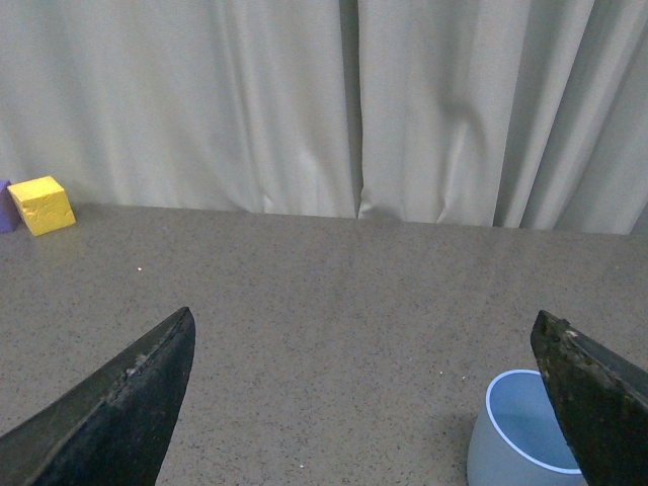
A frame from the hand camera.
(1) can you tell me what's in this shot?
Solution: a dark grey surface in front of a pale curtain, with a light blue cup-like container by the right gripper finger and a yellow block beside a purple one at the far left.
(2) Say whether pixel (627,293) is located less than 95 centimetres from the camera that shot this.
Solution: Yes
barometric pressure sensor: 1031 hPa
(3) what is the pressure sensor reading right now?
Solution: it's reading 1031 hPa.
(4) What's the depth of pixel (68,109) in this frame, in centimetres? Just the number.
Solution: 59
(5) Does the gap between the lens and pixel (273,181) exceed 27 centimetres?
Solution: Yes
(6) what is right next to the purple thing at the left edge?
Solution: a yellow block is right next to it.
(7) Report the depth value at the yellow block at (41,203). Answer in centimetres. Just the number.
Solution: 58
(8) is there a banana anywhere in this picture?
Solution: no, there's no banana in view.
